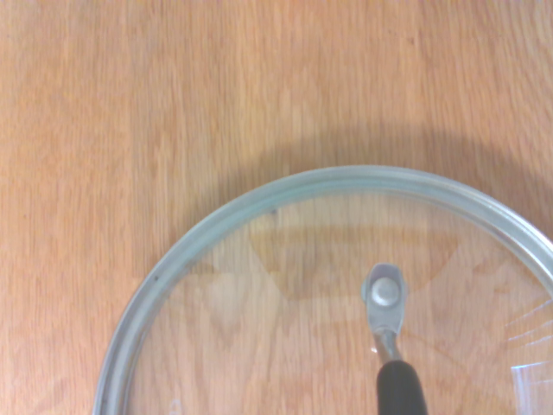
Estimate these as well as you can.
Q1. Say whether point (x=320, y=114) is located less than 0.11 meters from the camera that shot this. Return a boolean.
A1. false

Q2. For this image, is point (x=403, y=251) less than 0.35 meters away from the camera? Return a boolean.
A2. true

Q3. Could you work out the distance between point (x=320, y=114) and point (x=537, y=322)? I need it in m. Roughly is fine. Digits only.
A3. 0.10

